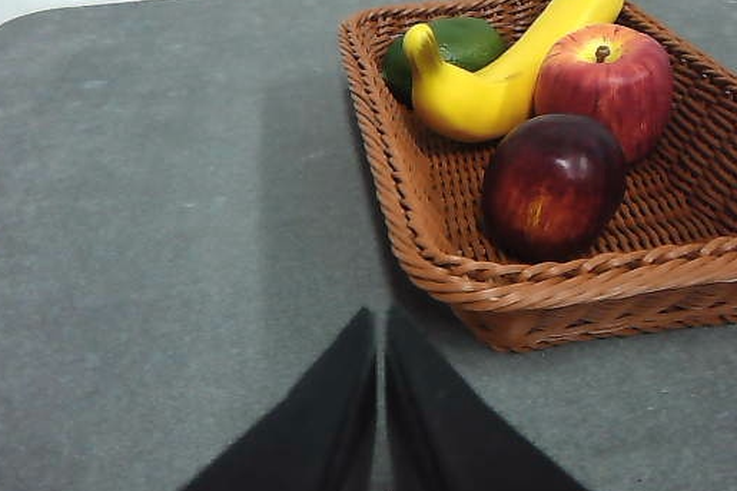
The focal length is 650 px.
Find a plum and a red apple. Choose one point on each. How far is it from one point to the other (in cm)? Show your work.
Plum: at (553, 183), depth ≈ 26.7 cm
Red apple: at (604, 88), depth ≈ 31.8 cm
Offset across the image ≈ 6.0 cm
Depth offset = 31.8 − 26.7 = 5.1 cm
Straight-line distance = √(offset across the image² + depth offset²) = √(6.0² + 5.1²) = 7.9 cm
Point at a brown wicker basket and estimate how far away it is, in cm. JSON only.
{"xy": [598, 291], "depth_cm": 21.2}
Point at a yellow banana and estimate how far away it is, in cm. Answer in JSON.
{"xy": [503, 69], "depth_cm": 37.6}
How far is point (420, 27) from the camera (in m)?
0.317
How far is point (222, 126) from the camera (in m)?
0.439
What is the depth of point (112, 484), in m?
0.225
